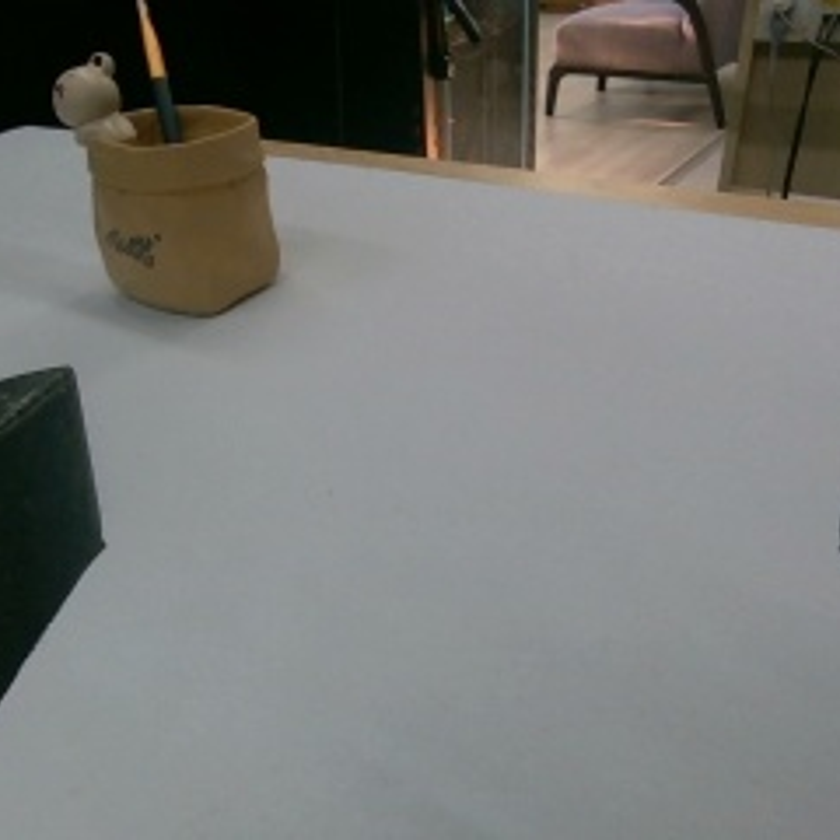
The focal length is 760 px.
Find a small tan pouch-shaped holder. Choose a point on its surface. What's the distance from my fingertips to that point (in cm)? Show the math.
Where the fingertips would meet: at (488, 463), depth ≈ 11.2 cm
Small tan pouch-shaped holder: at (180, 197), depth ≈ 31.4 cm
Ahead = object depth − fingertip depth = 31.4 − 11.2 = 20.2 cm
Right of the fingertips ≈ -11.2 cm
Down from the fingertips ≈ -9.8 cm
Total distance = √(ahead² + right² + down²) = √(20.2² + (-11.2)² + (-9.8)²) = 25.1 cm
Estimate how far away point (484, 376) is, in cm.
28.9
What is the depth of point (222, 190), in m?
0.321
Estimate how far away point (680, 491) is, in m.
0.227
